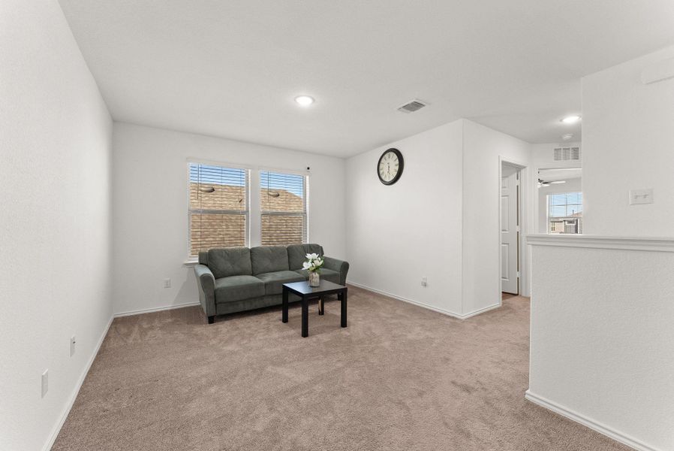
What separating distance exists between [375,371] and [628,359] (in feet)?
5.24

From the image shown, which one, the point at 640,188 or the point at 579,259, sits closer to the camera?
the point at 579,259

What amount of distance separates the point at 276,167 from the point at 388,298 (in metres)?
2.97

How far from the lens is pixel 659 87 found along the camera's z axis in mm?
2340

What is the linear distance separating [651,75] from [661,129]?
45 centimetres

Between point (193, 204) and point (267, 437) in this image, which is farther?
point (193, 204)

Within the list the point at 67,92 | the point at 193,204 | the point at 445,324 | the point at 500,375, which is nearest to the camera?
the point at 67,92

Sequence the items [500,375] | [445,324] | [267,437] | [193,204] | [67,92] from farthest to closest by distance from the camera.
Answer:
[193,204] → [445,324] → [500,375] → [67,92] → [267,437]

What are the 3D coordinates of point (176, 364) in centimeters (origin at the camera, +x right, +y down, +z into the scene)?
(-140, 121, 250)

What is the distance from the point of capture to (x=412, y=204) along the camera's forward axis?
4484 mm

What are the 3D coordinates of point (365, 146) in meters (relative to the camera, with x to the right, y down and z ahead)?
(0.52, -1.40, 5.15)

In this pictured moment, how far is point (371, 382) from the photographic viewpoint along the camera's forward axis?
2.23m

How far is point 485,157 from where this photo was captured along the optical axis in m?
4.05

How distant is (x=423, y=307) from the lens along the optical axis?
4.20 metres

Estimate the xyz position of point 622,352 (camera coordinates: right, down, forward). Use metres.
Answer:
(1.65, 0.73, 1.67)

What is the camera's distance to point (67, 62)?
78.0 inches

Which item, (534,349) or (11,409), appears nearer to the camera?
(11,409)

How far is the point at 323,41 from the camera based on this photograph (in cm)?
218

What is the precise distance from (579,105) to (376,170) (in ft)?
9.38

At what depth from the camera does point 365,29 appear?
2047 mm

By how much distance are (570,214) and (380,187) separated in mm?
6924

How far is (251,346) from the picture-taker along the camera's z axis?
2885 mm

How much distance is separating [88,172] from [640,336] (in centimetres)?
407
